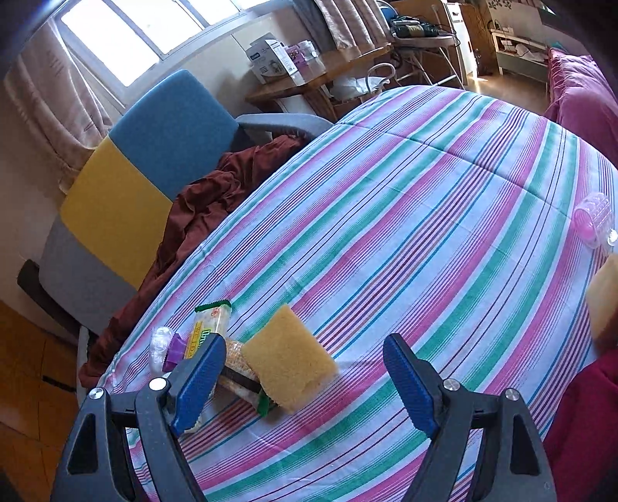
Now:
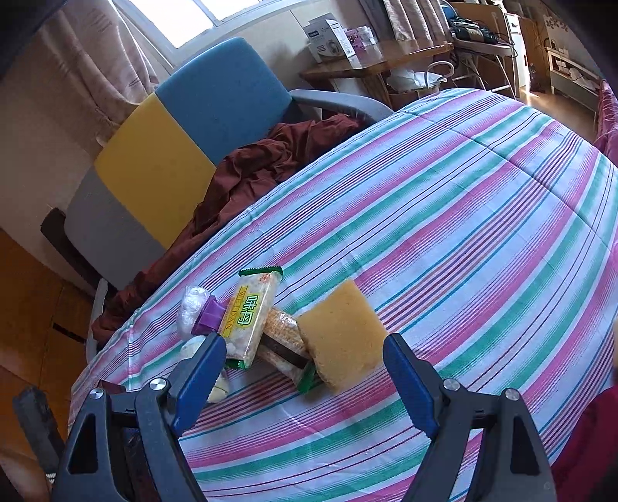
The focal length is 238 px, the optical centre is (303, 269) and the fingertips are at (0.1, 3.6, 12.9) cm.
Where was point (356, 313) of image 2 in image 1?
[293, 336]
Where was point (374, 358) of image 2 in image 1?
[315, 377]
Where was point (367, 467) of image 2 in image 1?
[335, 478]
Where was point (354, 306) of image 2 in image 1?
[291, 330]
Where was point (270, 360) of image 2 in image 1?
[229, 388]
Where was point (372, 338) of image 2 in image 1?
[311, 358]
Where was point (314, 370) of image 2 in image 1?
[266, 394]
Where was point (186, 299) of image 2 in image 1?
[153, 340]
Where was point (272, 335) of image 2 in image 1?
[228, 364]
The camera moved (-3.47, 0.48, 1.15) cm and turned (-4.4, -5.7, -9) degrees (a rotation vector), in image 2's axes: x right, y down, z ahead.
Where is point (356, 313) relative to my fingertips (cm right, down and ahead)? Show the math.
Same point in image 1: (293, 336)
Lens distortion: small
Corrected for the turn = (293, 336) rotated by (4.4, 5.7, 9) degrees = (308, 316)
Parallax in x = 308 - 356 = -48 px
Pixels from centre = 308 - 303 = 5 px
Depth = (focal length * move right - pixels from centre * move ahead) / parallax = (238 * (-3.47) - 5 * 1.15) / (-48) = (-825.86 - 5.75) / (-48) = -831.61 / (-48) = 17.3 cm
Right of the camera: about 4.0 cm
Down from the camera: about 3.3 cm
From the fingertips = (right, down, depth) - fingertips = (4.0, 3.3, 17.3) - (0.1, 3.6, 12.9) = (3.9, -0.3, 4.4) cm
If I closed now, would that point be between the fingertips? no
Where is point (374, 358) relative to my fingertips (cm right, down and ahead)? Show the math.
Same point in image 1: (315, 377)
Lens distortion: too large to triangulate
Depth: about 14.7 cm
Right of the camera: about 4.8 cm
Down from the camera: about 6.0 cm
From the fingertips = (right, down, depth) - fingertips = (4.8, 6.0, 14.7) - (0.1, 3.6, 12.9) = (4.7, 2.4, 1.8) cm
If I closed now, would that point be between the fingertips? no
